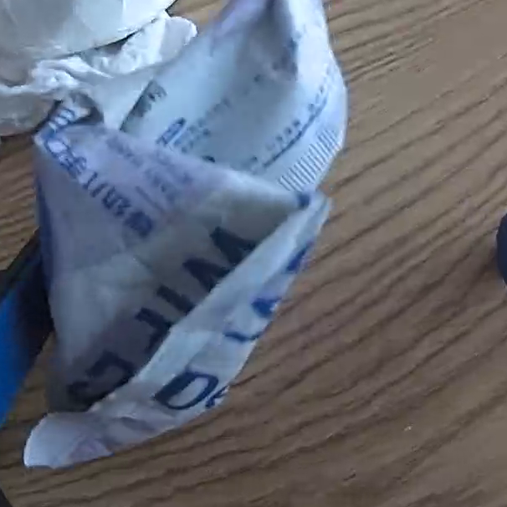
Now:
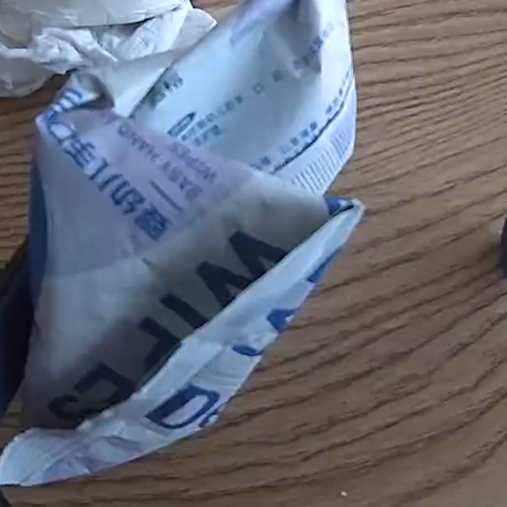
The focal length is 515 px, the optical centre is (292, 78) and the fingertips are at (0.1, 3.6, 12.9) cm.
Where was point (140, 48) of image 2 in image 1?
[130, 63]
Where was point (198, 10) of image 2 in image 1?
[176, 17]
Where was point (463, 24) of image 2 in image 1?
out of view
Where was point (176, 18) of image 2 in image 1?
[157, 29]
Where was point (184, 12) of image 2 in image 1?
[162, 21]
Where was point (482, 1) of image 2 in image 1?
out of view
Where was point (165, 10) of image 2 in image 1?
[145, 23]
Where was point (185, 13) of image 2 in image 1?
[164, 23]
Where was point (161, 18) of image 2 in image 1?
[142, 32]
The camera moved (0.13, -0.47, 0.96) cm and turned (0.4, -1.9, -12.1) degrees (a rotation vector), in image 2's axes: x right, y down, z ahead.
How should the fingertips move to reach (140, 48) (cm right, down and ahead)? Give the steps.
Same point in image 1: (130, 63)
Lens distortion: too large to triangulate
Depth ≈ 13.4 cm
Right of the camera = (x − centre x) × depth ÷ focal length = (140 − 292) × 13.4 ÷ 515 = -4.0 cm
Down from the camera = (y − centre y) × depth ÷ focal length = (48 − 78) × 13.4 ÷ 515 = -0.8 cm
From the fingertips = (right, down, depth) − fingertips = (-4.0, -0.8, 13.4) − (0.1, 3.6, 12.9) = (-4.1, -4.4, 0.5) cm
Between the fingers? no
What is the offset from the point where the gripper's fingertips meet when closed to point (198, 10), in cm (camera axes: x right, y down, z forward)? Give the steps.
Same point in image 1: (176, 17)
Lens distortion: too large to triangulate
Depth ≈ 15.0 cm
Right of the camera = (x − centre x) × depth ÷ focal length = (198 − 292) × 15.0 ÷ 515 = -2.7 cm
Down from the camera = (y − centre y) × depth ÷ focal length = (10 − 78) × 15.0 ÷ 515 = -2.0 cm
From the fingertips = (right, down, depth) − fingertips = (-2.7, -2.0, 15.0) − (0.1, 3.6, 12.9) = (-2.8, -5.6, 2.1) cm
Between the fingers? no
